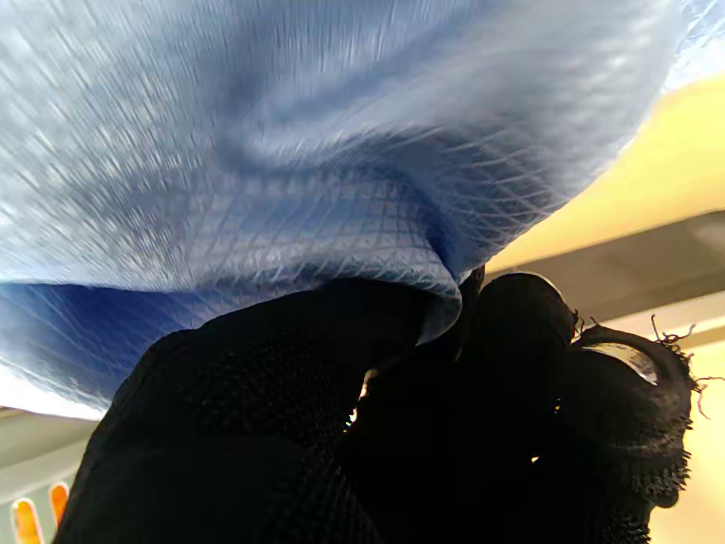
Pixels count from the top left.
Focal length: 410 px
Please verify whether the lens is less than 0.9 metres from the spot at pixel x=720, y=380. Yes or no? yes
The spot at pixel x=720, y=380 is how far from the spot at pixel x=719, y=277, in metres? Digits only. 0.113
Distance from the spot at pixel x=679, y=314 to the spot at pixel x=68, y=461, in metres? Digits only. 0.556
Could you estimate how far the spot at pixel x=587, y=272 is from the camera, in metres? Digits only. 0.475
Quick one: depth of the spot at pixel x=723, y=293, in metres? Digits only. 0.460
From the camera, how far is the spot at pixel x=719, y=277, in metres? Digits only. 0.469
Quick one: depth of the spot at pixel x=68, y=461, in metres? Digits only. 0.194
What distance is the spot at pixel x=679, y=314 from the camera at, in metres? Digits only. 0.457
